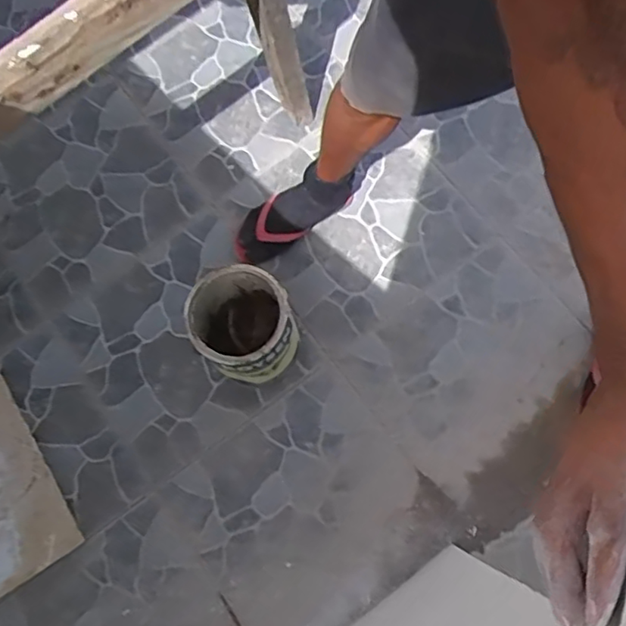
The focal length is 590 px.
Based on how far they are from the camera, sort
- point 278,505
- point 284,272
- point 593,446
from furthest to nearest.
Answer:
point 284,272, point 278,505, point 593,446

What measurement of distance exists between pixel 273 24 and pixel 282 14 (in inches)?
0.94

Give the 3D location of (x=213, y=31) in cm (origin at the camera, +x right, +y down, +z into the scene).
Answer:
(-21.4, -60.6, 131.3)

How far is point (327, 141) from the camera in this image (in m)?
0.890

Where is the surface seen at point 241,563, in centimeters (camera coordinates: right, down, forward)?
(-11.9, 41.4, 95.9)

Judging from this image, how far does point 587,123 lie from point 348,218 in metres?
0.794

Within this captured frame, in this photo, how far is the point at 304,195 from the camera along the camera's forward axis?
3.506 feet

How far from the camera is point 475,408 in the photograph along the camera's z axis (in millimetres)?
998

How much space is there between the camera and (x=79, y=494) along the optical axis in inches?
39.51

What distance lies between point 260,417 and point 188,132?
0.596m

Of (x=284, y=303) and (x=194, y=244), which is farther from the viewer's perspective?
(x=194, y=244)

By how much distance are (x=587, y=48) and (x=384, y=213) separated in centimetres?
78.4

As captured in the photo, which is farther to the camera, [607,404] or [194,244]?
[194,244]

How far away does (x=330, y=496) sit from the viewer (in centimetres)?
98.7

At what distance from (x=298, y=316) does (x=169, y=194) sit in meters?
0.371

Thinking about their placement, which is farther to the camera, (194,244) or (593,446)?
(194,244)

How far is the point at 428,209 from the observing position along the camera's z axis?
111.3cm

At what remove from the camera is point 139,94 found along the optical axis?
1261mm

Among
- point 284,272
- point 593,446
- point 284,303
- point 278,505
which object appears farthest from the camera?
point 284,272

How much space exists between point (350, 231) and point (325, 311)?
167 millimetres

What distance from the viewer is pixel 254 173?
3.852 feet

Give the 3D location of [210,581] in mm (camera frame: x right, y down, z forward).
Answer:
(-168, 441, 951)

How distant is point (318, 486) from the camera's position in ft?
3.259
